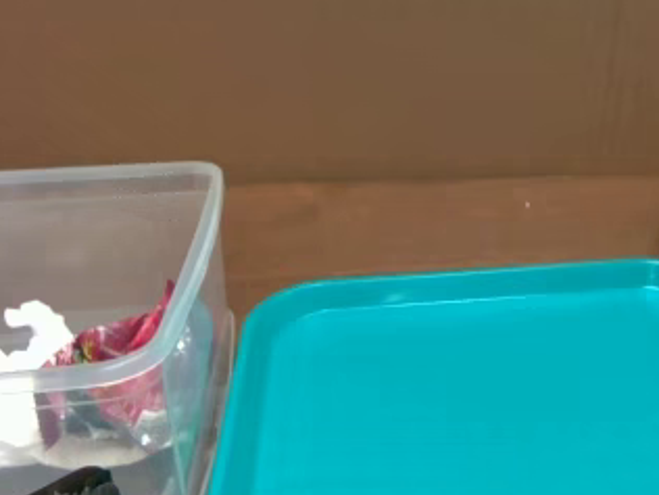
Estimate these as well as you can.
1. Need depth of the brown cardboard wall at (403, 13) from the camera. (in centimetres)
55.0 centimetres
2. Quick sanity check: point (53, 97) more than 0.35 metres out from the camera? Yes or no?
yes
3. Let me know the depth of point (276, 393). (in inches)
14.2 inches
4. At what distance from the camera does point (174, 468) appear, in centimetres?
27.9 centimetres
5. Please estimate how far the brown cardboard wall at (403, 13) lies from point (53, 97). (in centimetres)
30.1 centimetres
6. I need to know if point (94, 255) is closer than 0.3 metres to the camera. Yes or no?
no
